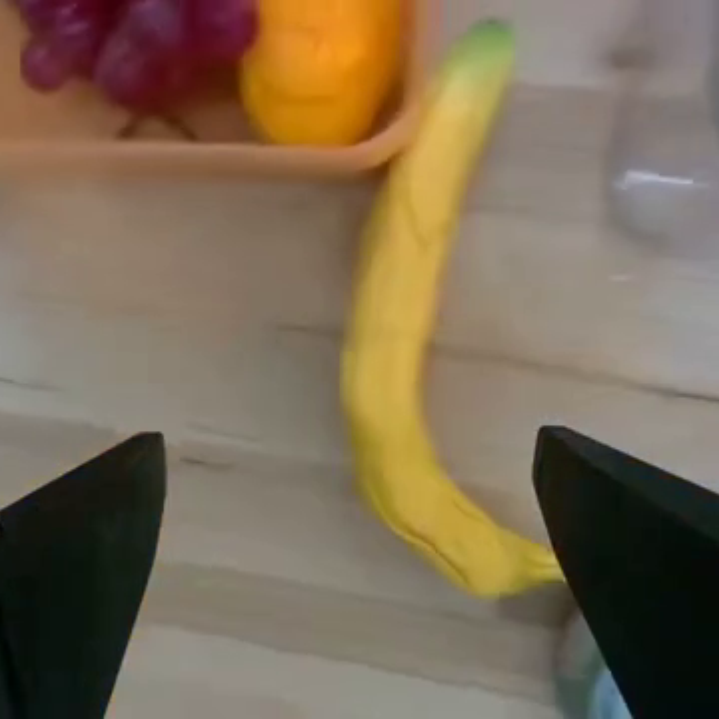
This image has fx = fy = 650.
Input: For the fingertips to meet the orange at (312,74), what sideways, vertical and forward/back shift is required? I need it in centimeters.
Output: 0.8 centimeters to the left, 6.6 centimeters up and 11.3 centimeters forward, relative to the hand.
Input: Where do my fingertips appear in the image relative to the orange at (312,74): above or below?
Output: In the image, the fingertips are below the orange at (312,74).
